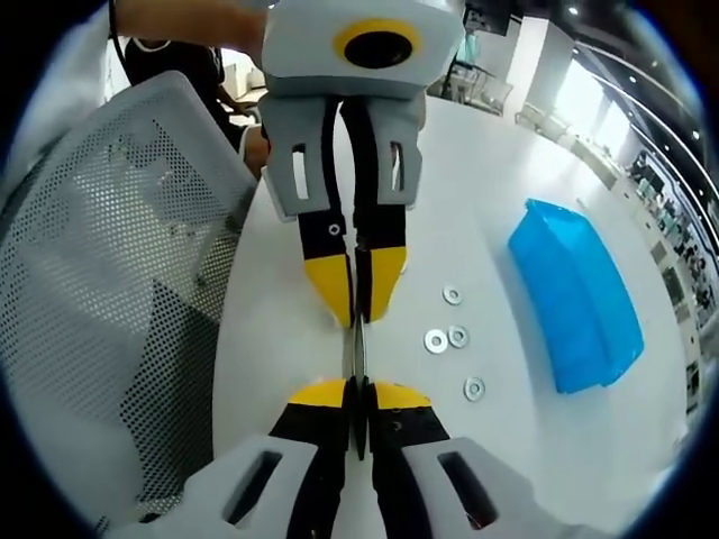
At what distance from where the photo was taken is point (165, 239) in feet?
0.421

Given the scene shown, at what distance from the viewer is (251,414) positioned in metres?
0.105

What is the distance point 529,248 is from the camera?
6.75 inches

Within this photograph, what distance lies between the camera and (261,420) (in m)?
0.104

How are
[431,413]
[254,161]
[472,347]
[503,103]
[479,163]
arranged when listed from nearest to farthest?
[431,413] → [472,347] → [479,163] → [254,161] → [503,103]

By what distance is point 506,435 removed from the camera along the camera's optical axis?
0.106 metres

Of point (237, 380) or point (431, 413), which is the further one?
point (237, 380)

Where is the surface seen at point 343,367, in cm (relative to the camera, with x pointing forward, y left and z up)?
(12.8, 1.1, -5.4)

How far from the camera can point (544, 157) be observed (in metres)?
0.428

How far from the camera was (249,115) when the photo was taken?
2.276 feet

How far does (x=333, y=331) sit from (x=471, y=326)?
9.4 cm

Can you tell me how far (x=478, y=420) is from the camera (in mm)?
113

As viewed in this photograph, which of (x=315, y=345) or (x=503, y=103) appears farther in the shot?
(x=503, y=103)

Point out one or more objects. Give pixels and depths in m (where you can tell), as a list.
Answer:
- grey mesh chair (101, 280)
- tweezers (356, 344): 0.135 m
- blue container (574, 299)

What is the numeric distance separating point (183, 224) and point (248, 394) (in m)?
0.137

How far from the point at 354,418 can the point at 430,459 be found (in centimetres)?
7.3

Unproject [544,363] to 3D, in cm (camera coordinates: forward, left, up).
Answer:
(13.6, -14.3, -7.0)

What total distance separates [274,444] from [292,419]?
0.016m
